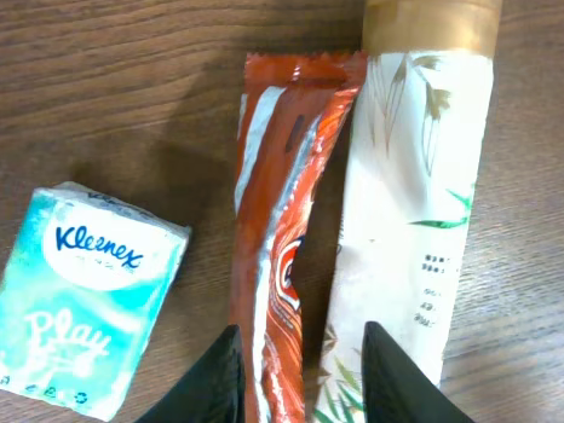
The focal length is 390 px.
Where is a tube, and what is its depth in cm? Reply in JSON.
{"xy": [430, 24], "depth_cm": 12.6}
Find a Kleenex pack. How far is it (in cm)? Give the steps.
Pixel: (93, 264)
Edge pixels: (4, 275), (150, 330)
Span in the image = sqrt((150 - 4)^2 + (330 - 275)^2) = 156 px
Real span ≈ 5.2 cm
Distance = focal length * real span / span in the image = 390 * 5.2 / 156 = 13.0 cm
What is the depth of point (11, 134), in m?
0.153
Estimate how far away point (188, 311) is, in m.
0.176
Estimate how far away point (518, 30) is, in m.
0.191
